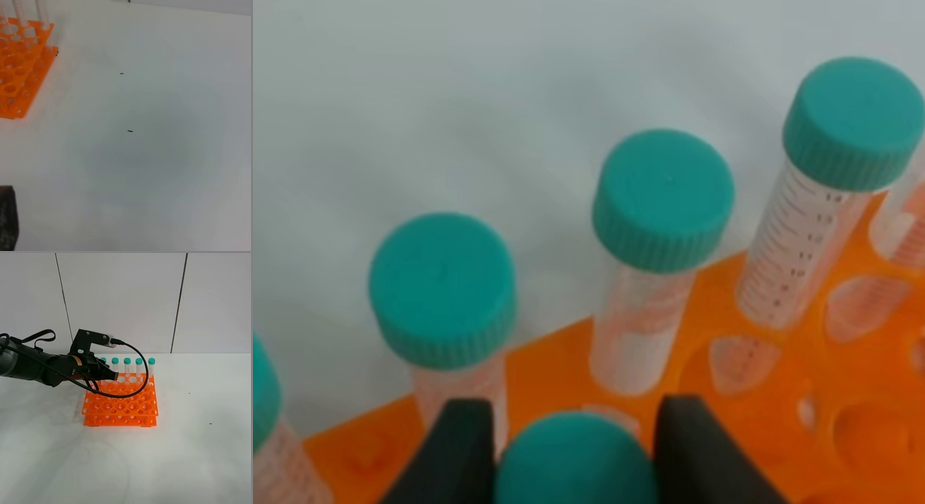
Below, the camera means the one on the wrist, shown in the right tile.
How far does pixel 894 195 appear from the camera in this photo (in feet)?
0.553

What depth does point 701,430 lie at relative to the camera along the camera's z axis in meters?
0.097

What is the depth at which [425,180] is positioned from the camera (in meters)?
0.227

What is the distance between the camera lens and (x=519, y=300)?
20.7 cm

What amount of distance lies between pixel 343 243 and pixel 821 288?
0.431 feet

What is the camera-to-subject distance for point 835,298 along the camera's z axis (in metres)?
0.190

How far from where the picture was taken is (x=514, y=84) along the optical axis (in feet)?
0.824

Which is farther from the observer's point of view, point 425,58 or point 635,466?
point 425,58

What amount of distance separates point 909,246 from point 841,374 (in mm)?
33

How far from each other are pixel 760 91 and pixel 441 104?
109 millimetres

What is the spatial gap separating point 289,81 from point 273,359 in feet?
0.340

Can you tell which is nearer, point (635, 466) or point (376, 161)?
point (635, 466)

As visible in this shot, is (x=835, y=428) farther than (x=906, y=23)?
No

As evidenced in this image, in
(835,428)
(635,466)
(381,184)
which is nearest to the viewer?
(635,466)

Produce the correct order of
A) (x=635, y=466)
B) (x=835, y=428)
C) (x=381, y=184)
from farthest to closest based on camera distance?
(x=381, y=184)
(x=835, y=428)
(x=635, y=466)

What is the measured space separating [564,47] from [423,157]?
69mm

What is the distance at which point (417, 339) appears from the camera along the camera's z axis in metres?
0.097

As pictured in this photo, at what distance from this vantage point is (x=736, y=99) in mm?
252

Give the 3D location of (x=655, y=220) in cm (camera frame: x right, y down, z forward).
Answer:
(0.9, -0.4, 10.5)

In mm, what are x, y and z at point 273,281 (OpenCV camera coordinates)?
(-89, 8, 206)

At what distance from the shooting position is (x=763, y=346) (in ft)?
0.556

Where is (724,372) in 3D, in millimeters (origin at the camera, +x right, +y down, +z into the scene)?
(31, 27, 175)

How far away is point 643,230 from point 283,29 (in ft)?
0.694
